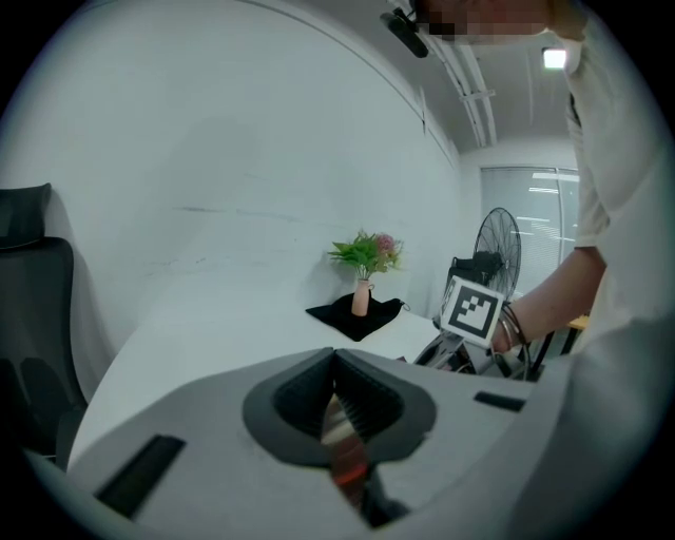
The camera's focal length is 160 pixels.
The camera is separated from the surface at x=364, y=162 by 62 centimetres.
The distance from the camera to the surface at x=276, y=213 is 45 centimetres.
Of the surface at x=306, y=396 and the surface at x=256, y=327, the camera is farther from the surface at x=256, y=327.
